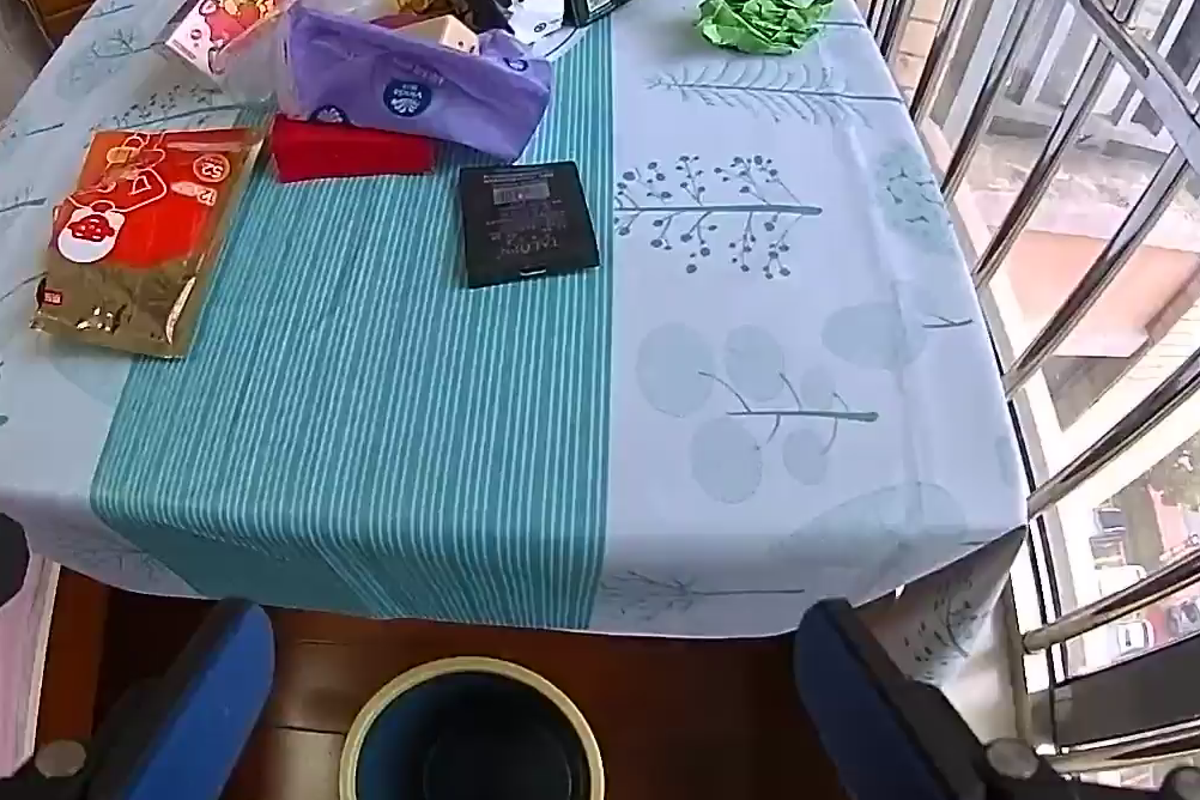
With pixel x increasing to the right, is the image centre's x minus the purple wrapper's x-coordinate negative or positive?
positive
Starting from the middle of the photo, should the arm slide right or left to avoid the purple wrapper?
right
If arms enter from the left and right edges of the photo and the nearer arm always does the grasp, should the left arm take the red box @ (353, 145)?
yes
